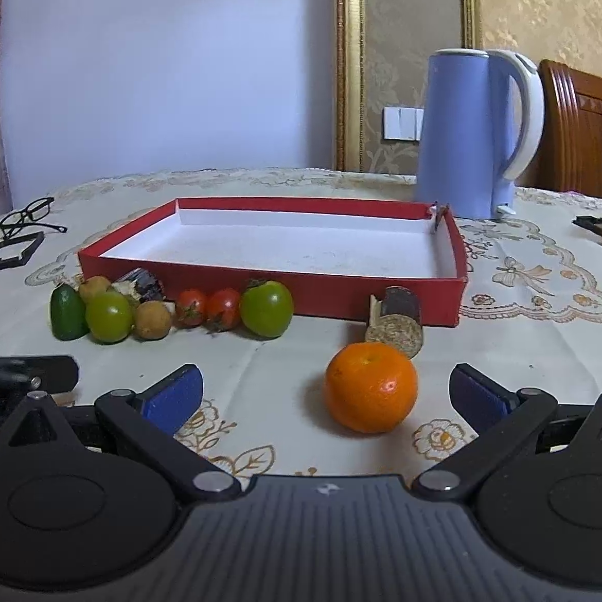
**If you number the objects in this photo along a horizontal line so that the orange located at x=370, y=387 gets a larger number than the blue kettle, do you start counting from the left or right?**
Right

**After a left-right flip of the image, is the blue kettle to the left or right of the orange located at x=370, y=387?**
Left

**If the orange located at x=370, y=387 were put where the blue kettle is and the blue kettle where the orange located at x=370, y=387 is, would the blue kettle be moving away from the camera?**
No

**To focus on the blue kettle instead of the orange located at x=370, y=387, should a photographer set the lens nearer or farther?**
Farther

